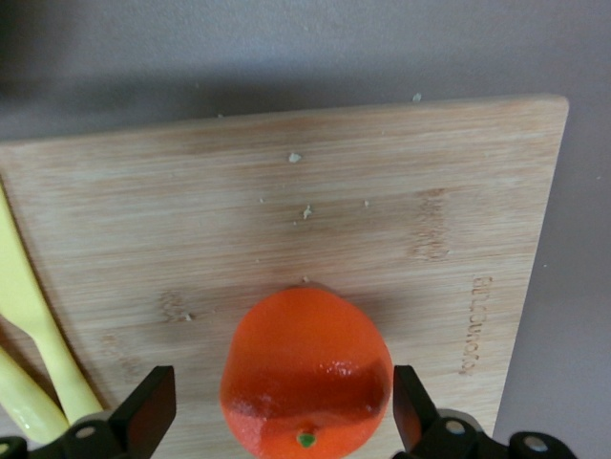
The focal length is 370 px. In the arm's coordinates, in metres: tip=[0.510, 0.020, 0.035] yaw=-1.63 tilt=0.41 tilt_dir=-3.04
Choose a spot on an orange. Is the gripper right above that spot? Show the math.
Orange: at (306, 382)
Spot straight below the gripper: (285, 373)
Gap right in the picture ≈ 0.009 m
Gap up in the picture ≈ 0.023 m (measured in the arm's xy plane; from this camera angle, the point appears below the landing spot)
Picture right, in the arm's axes = (cos(yaw), sin(yaw)) = (cos(-1.63), sin(-1.63)) = (-0.059, -0.998)
Picture up, in the arm's axes = (-sin(yaw), cos(yaw)) = (0.998, -0.059)
Move = gap right * picture right + gap up * picture up = 0.009 * (-0.059, -0.998) + 0.023 * (0.998, -0.059) = (0.022, -0.010) m
Goal = tip + move = (0.510, 0.020) + (0.022, -0.010) = (0.532, 0.010) m
Distance to move = sqrt(0.022^2 + (-0.010)^2) = 0.024 m
Lined up (within 0.02 m)? 0.024 >= 0.02, so no
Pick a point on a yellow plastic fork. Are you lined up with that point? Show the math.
Yellow plastic fork: at (24, 308)
Spot straight below the gripper: (285, 373)
Gap right in the picture ≈ -0.115 m
Gap up in the picture ≈ 0.028 m
Picture right, in the arm's axes = (cos(yaw), sin(yaw)) = (cos(-1.63), sin(-1.63)) = (-0.059, -0.998)
Picture up, in the arm's axes = (-sin(yaw), cos(yaw)) = (0.998, -0.059)
Move = gap right * picture right + gap up * picture up = -0.115 * (-0.059, -0.998) + 0.028 * (0.998, -0.059) = (0.035, 0.113) m
Goal = tip + move = (0.510, 0.020) + (0.035, 0.113) = (0.545, 0.133) m
Distance to move = sqrt(0.035^2 + 0.113^2) = 0.118 m
Lined up (within 0.02 m)? 0.118 >= 0.02, so no
